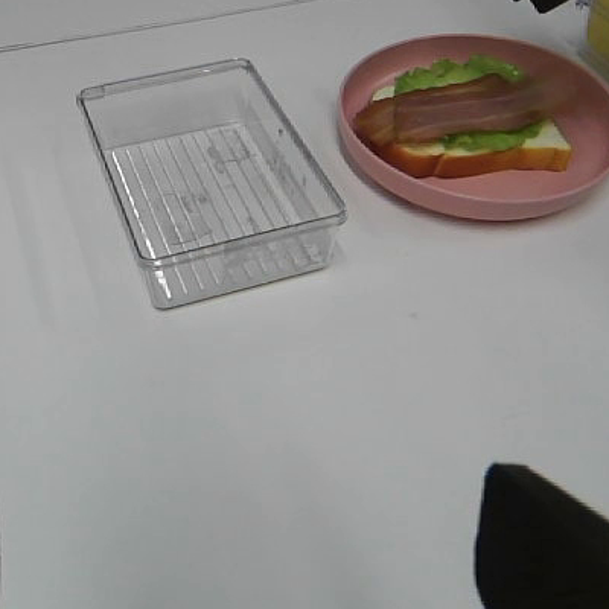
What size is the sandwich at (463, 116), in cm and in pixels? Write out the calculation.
Real size ≈ 14.8 cm
Opposite edges: (353, 123), (555, 111)
Apparent size = √((555 − 353)² + (123 − 111)²) = 202 px
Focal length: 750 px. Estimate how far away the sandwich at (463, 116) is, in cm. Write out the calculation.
Distance from the camera = focal length × real size ÷ apparent size = 750 × 14.8 ÷ 202 = 55.0 cm
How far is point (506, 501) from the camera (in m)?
0.110
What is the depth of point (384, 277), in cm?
49.2
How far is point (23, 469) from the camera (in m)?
0.400
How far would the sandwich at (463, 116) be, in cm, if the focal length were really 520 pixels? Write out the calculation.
Distance from the camera = focal length × real size ÷ apparent size = 520 × 14.8 ÷ 202 = 38.1 cm
